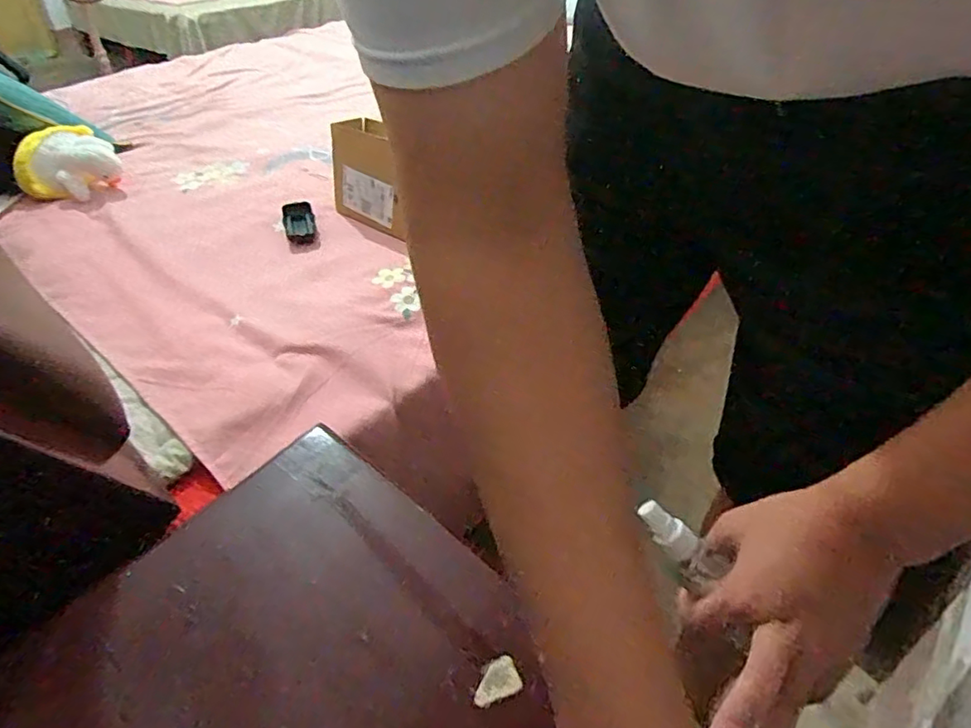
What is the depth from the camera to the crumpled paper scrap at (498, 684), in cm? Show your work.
Edges: (472, 701), (522, 678)
True size across the line of sight: about 3.2 cm
Size in the image = sqrt((522 - 472)^2 + (701 - 678)^2) = 55 px
Focal length: about 590 px
Distance = focal length * true size / size in the image = 590 * 3.2 / 55 = 34.3 cm
